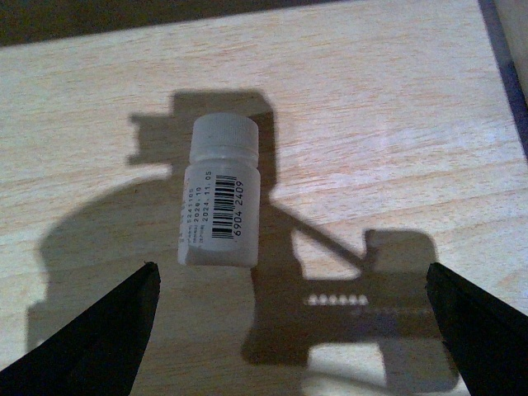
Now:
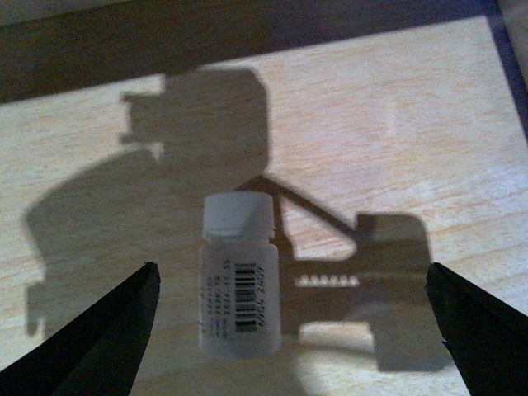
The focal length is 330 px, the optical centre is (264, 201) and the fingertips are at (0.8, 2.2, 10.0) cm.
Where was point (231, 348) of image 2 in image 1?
[206, 253]
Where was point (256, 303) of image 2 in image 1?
[234, 213]
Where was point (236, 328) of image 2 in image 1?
[212, 234]
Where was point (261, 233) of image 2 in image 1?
[244, 154]
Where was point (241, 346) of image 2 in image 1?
[215, 252]
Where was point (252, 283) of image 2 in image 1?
[231, 194]
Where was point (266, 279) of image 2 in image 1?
[245, 194]
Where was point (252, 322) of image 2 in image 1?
[228, 231]
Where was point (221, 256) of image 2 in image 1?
[203, 169]
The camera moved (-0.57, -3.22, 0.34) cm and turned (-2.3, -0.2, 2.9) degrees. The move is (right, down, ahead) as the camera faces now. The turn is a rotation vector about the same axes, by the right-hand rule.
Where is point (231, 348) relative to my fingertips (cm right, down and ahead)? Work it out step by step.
In image 1: (206, 253)
Lens distortion: small
Corrected for the turn = (206, 253) rotated by (2.3, 0.2, -2.9) degrees = (210, 242)
Parallax in y = 242 − 348 = -106 px
Pixels from centre = 242 − 201 = 41 px
Depth = (focal length × move down − pixels from centre × move ahead) / parallax = (330 × (-3.22) − 41 × 0.34) / (-106) = (-1062.6 − 13.94) / (-106) = -1076.54 / (-106) = 10.2 cm
Right of the camera = (x − centre x) × depth / focal length = (231 − 264) × 10.2 / 330 = -1.0 cm
Down from the camera = (y − centre y) × depth / focal length = (348 − 201) × 10.2 / 330 = 4.5 cm
From the fingertips = (right, down, depth) − fingertips = (-1.0, 4.5, 10.2) − (0.8, 2.2, 10.0) = (-1.8, 2.3, 0.2) cm
Between the fingers? no
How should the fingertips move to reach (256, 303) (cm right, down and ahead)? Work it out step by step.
In image 1: (234, 213)
Lens distortion: small
Corrected for the turn = (234, 213) rotated by (2.3, 0.2, -2.9) degrees = (235, 201)
Parallax in y = 201 − 303 = -102 px
Pixels from centre = 201 − 201 = 0 px
Depth = (focal length × move down − pixels from centre × move ahead) / parallax = (330 × (-3.22) − 0 × 0.34) / (-102) = (-1062.6 − 0) / (-102) = -1062.6 / (-102) = 10.4 cm
Right of the camera = (x − centre x) × depth / focal length = (256 − 264) × 10.4 / 330 = -0.3 cm
Down from the camera = (y − centre y) × depth / focal length = (303 − 201) × 10.4 / 330 = 3.2 cm
From the fingertips = (right, down, depth) − fingertips = (-0.3, 3.2, 10.4) − (0.8, 2.2, 10.0) = (-1.1, 1.0, 0.4) cm
Between the fingers? maybe
